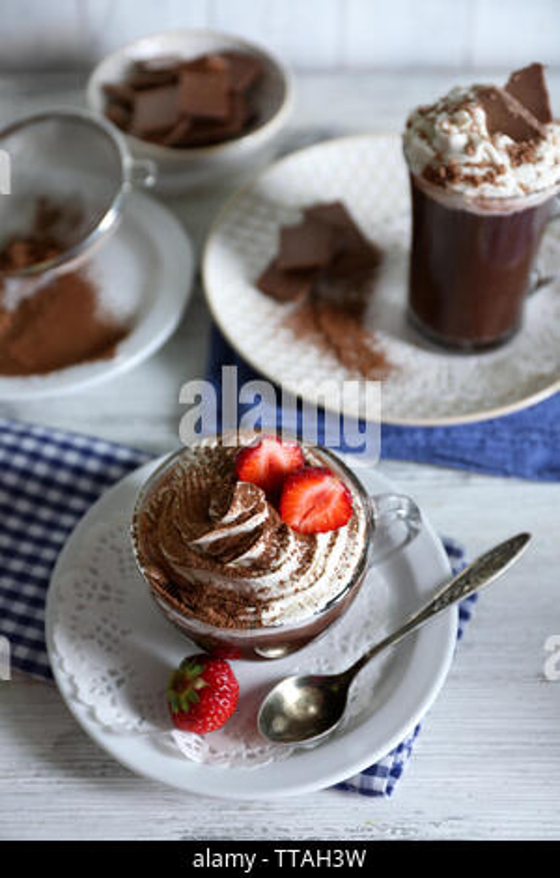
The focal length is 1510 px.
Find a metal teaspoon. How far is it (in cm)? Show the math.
Pixel: (331, 692)
Edge pixels: (264, 736), (529, 535)
Span in pixels = √((529 − 264)² + (736 − 535)²) = 333 px
True span ≈ 13.6 cm
Depth = focal length × true span / span in pixels = 1510 × 13.6 / 333 = 61.7 cm
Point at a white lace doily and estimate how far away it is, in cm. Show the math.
Pixel: (150, 651)
Edge pixels: (53, 632), (370, 688)
Span in pixels = √((370 − 53)² + (688 − 632)²) = 322 px
True span ≈ 13.6 cm
Depth = focal length × true span / span in pixels = 1510 × 13.6 / 322 = 63.8 cm
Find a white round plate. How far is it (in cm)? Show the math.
Pixel: (301, 764)
Edge pixels: (55, 675), (447, 671)
Span in pixels = √((447 − 55)² + (675 − 671)²) = 392 px
True span ≈ 15.7 cm
Depth = focal length × true span / span in pixels = 1510 × 15.7 / 392 = 60.5 cm
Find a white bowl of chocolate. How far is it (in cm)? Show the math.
Pixel: (193, 103)
Edge pixels: (88, 90), (288, 113)
Span in pixels = √((288 − 88)² + (113 − 90)²) = 201 px
True span ≈ 11.7 cm
Depth = focal length × true span / span in pixels = 1510 × 11.7 / 201 = 87.9 cm
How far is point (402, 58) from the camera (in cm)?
96.9
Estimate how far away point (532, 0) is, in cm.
92.8
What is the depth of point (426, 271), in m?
0.74
